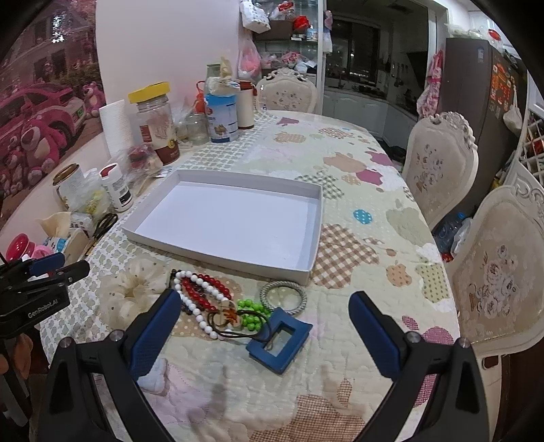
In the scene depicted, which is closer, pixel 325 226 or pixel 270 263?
pixel 270 263

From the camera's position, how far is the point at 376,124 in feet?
8.79

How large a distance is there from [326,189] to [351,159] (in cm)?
21.2

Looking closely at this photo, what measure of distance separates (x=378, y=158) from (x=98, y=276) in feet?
2.60

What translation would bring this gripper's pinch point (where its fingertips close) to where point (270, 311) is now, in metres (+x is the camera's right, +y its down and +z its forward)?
(0.008, 0.061, 0.112)

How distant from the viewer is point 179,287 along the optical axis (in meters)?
0.27

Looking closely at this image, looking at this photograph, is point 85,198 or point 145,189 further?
point 145,189

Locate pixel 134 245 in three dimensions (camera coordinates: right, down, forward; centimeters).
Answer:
(-23.7, 2.4, 33.4)

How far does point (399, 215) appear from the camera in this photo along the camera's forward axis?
1.229 ft

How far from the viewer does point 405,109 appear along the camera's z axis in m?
1.94

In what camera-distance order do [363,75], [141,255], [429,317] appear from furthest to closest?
[363,75] > [141,255] > [429,317]

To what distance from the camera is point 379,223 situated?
1.181 feet

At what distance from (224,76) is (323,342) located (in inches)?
26.88

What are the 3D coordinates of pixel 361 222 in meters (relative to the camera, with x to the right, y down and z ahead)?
(0.188, -0.020, 0.363)

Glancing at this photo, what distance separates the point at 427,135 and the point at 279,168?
77.5 centimetres

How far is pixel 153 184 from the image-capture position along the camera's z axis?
1.586 feet

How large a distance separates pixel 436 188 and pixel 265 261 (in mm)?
807

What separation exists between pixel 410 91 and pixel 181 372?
13.213 feet

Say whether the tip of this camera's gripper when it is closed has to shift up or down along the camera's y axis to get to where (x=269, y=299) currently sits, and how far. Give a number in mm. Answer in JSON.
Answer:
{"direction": "down", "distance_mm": 51}

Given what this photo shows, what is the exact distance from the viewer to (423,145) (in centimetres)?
68.4

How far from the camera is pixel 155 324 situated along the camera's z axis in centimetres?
7.8

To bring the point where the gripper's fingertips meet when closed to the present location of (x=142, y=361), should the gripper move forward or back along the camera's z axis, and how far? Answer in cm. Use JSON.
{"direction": "back", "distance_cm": 6.7}

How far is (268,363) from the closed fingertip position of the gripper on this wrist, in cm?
11.3

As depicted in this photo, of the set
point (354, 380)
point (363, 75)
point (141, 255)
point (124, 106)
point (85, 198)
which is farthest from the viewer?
point (363, 75)

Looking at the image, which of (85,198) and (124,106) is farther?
(124,106)

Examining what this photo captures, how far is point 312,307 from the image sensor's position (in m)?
0.25

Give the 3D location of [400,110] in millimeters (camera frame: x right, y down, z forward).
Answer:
(1883, -1670, 2013)
